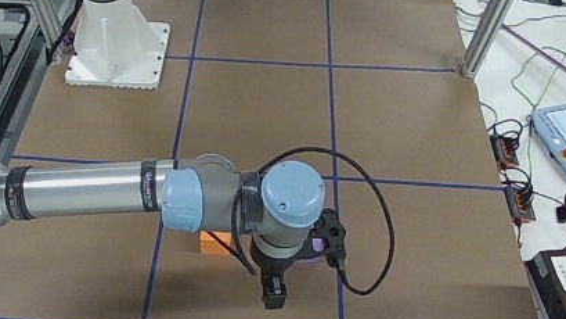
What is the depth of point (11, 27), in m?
2.659
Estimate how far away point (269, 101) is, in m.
1.382
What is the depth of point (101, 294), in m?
1.060
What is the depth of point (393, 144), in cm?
129.5
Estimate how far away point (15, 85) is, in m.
2.538
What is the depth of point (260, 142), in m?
1.301
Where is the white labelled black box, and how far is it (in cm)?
(552, 276), 113.0 cm
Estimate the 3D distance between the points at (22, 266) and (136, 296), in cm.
25.9
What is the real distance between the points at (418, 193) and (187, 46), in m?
0.780
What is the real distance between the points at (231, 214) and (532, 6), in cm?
170.4
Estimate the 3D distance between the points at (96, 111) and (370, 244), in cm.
77.9
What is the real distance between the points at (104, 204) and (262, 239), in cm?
23.3
